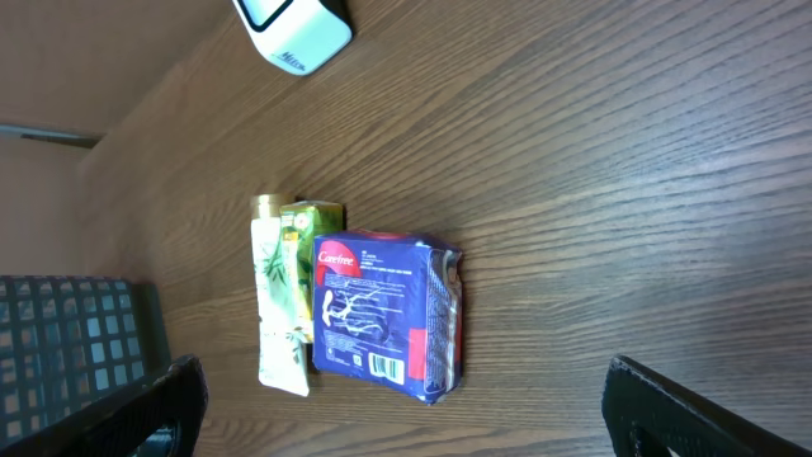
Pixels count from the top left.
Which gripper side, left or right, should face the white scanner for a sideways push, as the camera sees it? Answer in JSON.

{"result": "left"}

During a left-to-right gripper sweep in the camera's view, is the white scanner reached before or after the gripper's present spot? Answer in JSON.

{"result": "before"}

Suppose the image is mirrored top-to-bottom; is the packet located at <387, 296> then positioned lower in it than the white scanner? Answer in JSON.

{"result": "no"}

